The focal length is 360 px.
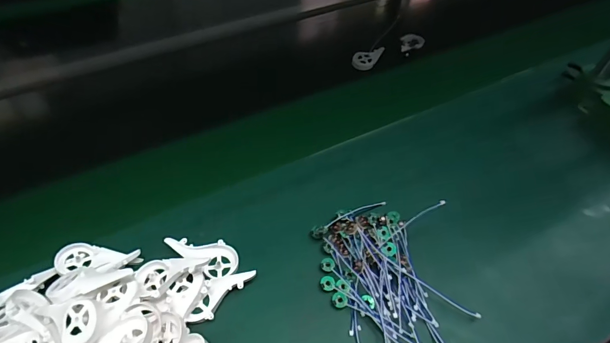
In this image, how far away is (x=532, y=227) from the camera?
498mm

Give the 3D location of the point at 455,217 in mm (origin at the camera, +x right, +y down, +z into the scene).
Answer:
(204, 63, 500)

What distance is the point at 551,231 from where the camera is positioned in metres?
0.495

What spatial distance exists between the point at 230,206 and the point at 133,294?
16.7cm

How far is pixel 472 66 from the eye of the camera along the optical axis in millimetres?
989

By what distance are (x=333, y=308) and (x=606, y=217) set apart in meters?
0.412

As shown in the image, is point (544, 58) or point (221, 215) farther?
point (544, 58)

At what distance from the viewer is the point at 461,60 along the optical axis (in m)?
1.020

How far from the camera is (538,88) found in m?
0.729

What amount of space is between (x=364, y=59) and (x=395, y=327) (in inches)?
20.87

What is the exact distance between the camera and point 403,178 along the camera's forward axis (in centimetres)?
54.8

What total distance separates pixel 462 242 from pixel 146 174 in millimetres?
744

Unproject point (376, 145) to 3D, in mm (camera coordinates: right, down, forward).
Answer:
(113, -42, 580)

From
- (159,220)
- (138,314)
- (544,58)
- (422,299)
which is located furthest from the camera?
(544,58)

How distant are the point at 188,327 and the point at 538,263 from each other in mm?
436

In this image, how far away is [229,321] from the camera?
1.301ft

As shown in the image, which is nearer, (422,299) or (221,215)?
(422,299)

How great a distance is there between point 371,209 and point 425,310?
14.3 cm

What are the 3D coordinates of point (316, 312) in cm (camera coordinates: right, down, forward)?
(1.3, 16.1, 41.3)

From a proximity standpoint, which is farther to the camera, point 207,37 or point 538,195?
point 207,37

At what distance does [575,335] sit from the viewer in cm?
41.9

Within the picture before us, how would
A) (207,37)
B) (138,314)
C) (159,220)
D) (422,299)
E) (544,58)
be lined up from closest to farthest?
1. (138,314)
2. (422,299)
3. (159,220)
4. (207,37)
5. (544,58)

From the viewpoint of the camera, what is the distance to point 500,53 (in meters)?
0.964
